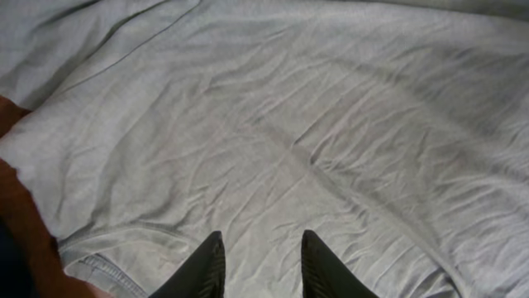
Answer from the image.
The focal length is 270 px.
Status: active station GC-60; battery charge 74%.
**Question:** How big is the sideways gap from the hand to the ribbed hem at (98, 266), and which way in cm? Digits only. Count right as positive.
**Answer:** -14.5

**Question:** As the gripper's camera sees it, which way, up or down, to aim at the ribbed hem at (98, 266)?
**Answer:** down

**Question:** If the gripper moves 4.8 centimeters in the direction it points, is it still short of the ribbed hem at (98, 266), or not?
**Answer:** yes

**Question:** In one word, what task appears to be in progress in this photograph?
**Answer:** Folding

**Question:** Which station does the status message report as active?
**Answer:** Station GC-60

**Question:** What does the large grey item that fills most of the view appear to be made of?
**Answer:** It appears to be made of soft fabric.

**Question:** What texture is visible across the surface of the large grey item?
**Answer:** Its surface is marked by wrinkles and creases.

